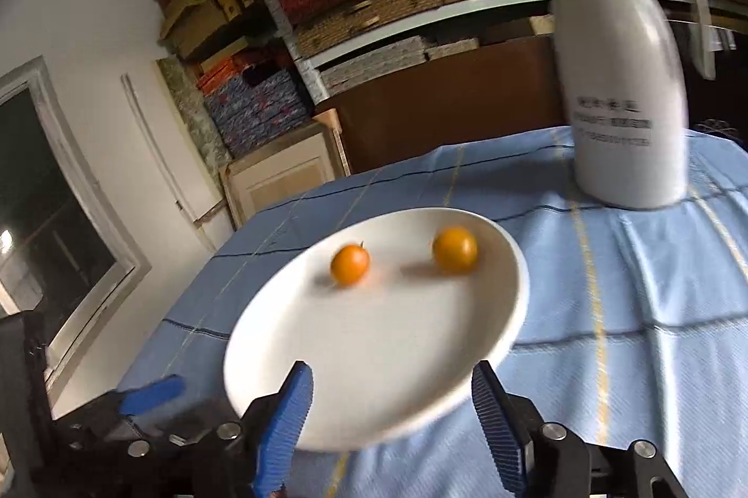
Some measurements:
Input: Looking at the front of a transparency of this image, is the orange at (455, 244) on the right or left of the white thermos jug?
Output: Left.
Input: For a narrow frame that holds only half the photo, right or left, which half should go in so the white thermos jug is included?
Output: Right.
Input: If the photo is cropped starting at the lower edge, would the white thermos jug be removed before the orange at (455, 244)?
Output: No.
